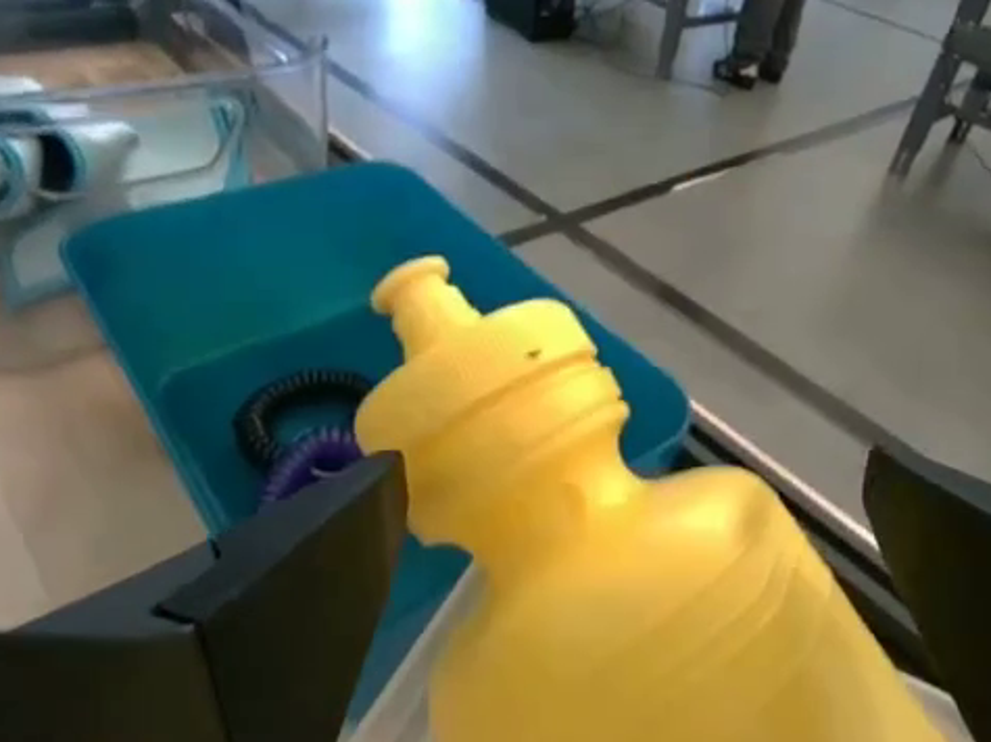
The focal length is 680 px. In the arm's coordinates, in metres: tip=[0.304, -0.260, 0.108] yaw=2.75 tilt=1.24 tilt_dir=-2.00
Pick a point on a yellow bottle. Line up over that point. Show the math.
Yellow bottle: pixel (662, 634)
Where the gripper would land: (651, 492)
Gap right in the image ≈ 0.000 m
Gap up in the image ≈ -0.024 m
Image right, in the arm's axes = (cos(yaw), sin(yaw)) = (cos(2.75), sin(2.75)) = (-0.924, 0.382)
Image up, in the arm's axes = (-sin(yaw), cos(yaw)) = (-0.382, -0.924)
Move = gap right × image right + gap up × image up = 0.000 × (-0.924, 0.382) + (-0.024) × (-0.382, -0.924) = (0.009, 0.022) m
Target = tip + move = (0.304, -0.260) + (0.009, 0.022) = (0.313, -0.238) m
Length of the move = √(0.009² + 0.022²) = 0.024 m
Lined up to begin with (within 0.02 m)? 0.024 ≥ 0.02, so no
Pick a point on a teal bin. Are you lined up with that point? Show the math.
Teal bin: pixel (226, 280)
Where the gripper would land: (651, 492)
Gap right in the image ≈ -0.152 m
Gap up in the image ≈ 0.163 m
Image right, in the arm's axes = (cos(yaw), sin(yaw)) = (cos(2.75), sin(2.75)) = (-0.924, 0.382)
Image up, in the arm's axes = (-sin(yaw), cos(yaw)) = (-0.382, -0.924)
Move = gap right × image right + gap up × image up = -0.152 × (-0.924, 0.382) + 0.163 × (-0.382, -0.924) = (0.078, -0.209) m
Target = tip + move = (0.304, -0.260) + (0.078, -0.209) = (0.382, -0.469) m
Length of the move = √(0.078² + (-0.209)²) = 0.223 m
Lined up (within 0.02 m)? 0.223 ≥ 0.02, so no
